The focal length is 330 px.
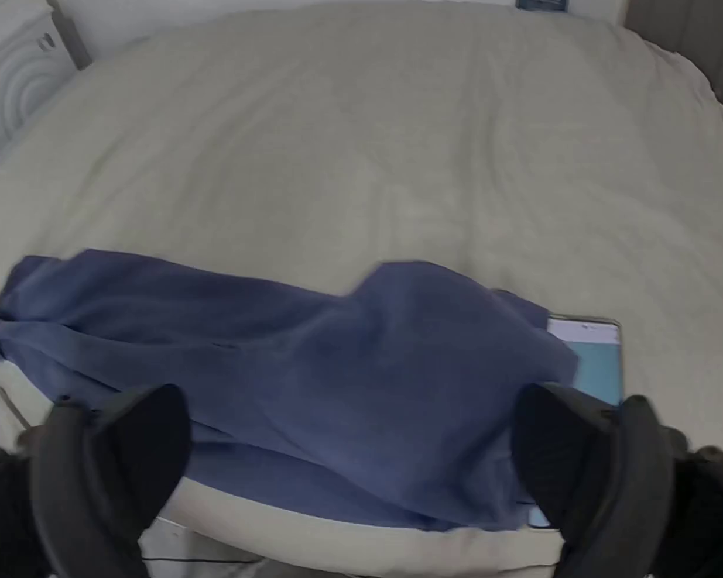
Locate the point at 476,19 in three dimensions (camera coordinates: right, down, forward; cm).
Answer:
(27.6, -59.9, 55.6)

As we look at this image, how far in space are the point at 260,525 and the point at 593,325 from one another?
0.301m

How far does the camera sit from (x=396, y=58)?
460 millimetres

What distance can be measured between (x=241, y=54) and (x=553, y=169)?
0.632 m

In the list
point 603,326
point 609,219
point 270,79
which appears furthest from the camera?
point 270,79

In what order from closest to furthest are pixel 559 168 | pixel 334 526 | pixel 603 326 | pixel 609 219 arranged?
pixel 334 526, pixel 603 326, pixel 609 219, pixel 559 168

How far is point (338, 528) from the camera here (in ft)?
0.648

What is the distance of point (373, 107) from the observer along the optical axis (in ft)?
1.282

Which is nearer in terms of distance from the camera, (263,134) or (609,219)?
(609,219)

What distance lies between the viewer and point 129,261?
0.291 meters

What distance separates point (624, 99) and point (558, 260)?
0.375 meters

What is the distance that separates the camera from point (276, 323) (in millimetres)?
258

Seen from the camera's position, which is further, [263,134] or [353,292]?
[263,134]

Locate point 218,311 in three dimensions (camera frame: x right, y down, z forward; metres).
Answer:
(-0.120, 0.022, 0.265)

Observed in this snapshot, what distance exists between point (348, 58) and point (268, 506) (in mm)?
615

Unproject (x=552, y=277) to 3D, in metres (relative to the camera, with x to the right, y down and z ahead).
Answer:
(0.168, -0.005, 0.263)

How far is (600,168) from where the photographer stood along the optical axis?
31.0cm

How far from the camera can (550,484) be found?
74mm

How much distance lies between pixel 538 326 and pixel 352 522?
0.198 meters

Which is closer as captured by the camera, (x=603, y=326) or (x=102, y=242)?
(x=603, y=326)

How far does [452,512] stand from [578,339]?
0.162 meters

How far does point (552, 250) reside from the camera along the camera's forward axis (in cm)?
27.4

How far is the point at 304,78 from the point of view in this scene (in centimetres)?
44.7
